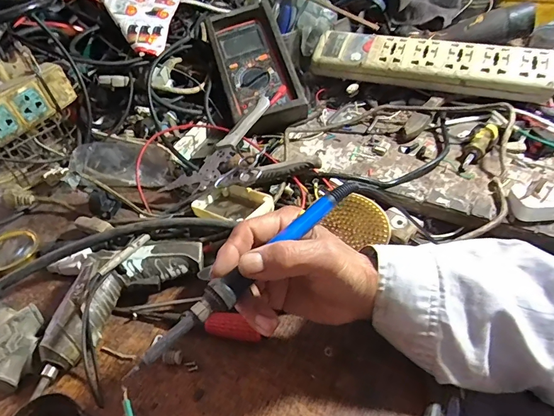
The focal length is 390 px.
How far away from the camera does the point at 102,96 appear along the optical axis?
59.6 centimetres

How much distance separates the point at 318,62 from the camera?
62.5cm

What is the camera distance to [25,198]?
482 millimetres

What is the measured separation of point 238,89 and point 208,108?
0.054 meters

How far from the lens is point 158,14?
60.4 cm

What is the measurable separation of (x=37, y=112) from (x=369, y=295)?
458mm

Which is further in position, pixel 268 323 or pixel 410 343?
pixel 410 343

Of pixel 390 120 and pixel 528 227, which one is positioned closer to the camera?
pixel 528 227

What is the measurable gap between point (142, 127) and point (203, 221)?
9.06 inches

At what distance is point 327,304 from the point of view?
30.7 centimetres

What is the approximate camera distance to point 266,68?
1.977ft

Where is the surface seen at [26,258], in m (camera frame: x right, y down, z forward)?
(-0.283, 0.057, 0.429)

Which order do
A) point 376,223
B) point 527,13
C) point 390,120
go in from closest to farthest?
point 376,223, point 390,120, point 527,13

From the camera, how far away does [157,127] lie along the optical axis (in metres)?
0.546

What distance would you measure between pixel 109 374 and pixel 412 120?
48.6 cm

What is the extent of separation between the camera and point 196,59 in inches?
25.18

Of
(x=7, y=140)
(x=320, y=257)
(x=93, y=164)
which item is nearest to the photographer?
(x=320, y=257)

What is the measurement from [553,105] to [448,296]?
0.432 m

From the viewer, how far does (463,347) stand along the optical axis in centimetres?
31.0

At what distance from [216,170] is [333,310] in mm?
255

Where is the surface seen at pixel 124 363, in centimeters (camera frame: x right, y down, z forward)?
(-13.9, 14.1, 34.9)

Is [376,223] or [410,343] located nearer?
[410,343]

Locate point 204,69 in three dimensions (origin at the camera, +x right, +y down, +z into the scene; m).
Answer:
(-0.120, -0.226, 0.635)
